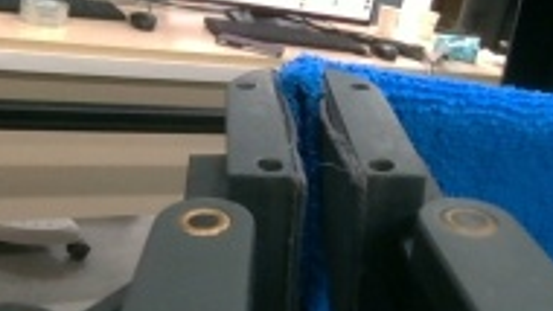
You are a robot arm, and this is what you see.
- Find a blue towel. Give the pixel, then the depth in millimeters.
- 548,175, 169 mm
